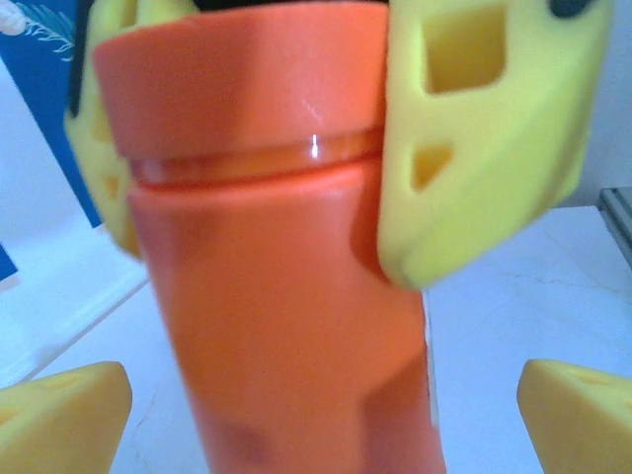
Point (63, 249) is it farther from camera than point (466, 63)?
Yes
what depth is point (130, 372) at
0.472 metres
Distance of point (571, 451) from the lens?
0.075 metres
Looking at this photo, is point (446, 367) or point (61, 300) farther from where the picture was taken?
Point (61, 300)
